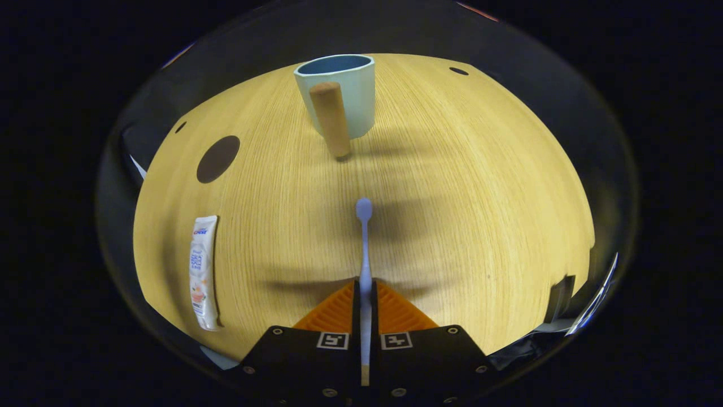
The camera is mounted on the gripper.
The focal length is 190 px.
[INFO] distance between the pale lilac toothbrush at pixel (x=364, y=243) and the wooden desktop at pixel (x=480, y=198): 13 centimeters.
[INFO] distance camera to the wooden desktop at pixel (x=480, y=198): 16 centimeters.
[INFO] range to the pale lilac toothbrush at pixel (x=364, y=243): 15 centimeters.
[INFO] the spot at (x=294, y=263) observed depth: 15 centimeters.
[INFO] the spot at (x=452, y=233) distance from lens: 15 centimeters.
